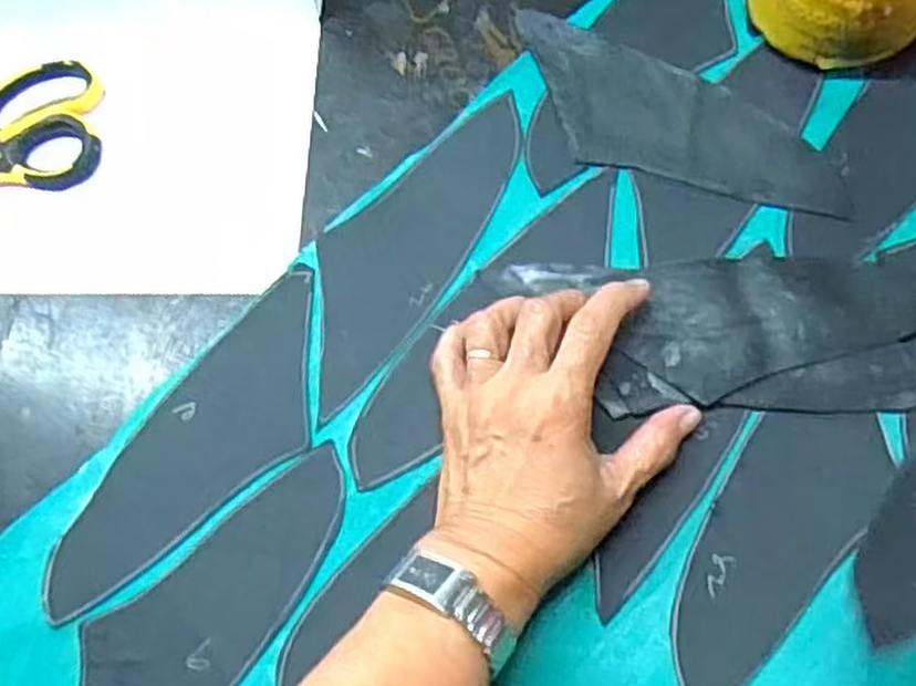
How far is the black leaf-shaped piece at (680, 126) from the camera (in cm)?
46.7
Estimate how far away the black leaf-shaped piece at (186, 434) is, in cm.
44.0
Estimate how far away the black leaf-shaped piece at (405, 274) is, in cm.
45.9
